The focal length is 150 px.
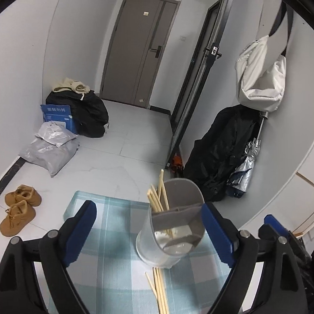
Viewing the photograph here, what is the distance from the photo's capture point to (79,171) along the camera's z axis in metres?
0.945

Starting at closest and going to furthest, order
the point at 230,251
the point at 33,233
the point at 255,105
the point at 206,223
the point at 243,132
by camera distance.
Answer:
the point at 230,251 < the point at 206,223 < the point at 255,105 < the point at 243,132 < the point at 33,233

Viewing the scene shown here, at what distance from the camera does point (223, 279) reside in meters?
0.254

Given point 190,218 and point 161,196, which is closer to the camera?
point 161,196

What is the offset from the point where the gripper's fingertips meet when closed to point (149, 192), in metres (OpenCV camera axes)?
(-0.001, 0.007, 0.067)

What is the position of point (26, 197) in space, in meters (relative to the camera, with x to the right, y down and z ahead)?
(-0.715, 0.211, 0.556)

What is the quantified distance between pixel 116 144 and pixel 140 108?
1217mm

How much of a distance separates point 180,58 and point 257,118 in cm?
203.4

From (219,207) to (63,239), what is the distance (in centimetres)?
67.6

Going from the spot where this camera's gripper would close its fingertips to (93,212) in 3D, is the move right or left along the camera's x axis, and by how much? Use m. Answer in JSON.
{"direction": "left", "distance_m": 0.041}

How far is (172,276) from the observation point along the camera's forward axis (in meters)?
0.250

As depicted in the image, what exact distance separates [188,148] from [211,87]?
0.540 meters

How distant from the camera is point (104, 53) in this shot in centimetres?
181.1

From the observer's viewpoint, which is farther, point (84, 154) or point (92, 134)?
point (92, 134)

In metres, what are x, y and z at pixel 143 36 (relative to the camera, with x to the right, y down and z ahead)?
(-0.166, -1.849, 1.718)

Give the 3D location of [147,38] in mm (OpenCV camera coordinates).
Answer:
(-112, -1818, 1741)

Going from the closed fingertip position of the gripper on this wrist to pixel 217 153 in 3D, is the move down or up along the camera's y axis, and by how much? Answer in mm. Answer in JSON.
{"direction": "up", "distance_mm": 54}

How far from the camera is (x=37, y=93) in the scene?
78.9 centimetres

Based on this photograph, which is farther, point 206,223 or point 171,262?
point 171,262

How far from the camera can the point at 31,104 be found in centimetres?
75.3

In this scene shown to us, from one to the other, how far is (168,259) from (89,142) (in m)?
1.237

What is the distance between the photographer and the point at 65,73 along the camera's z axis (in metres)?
1.109

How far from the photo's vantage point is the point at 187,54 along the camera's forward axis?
6.146 ft

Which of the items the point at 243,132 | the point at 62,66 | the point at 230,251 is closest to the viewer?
the point at 230,251

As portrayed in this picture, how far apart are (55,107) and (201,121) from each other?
113.3 cm

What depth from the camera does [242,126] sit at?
442mm

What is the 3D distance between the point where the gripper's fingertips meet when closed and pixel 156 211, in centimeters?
10.6
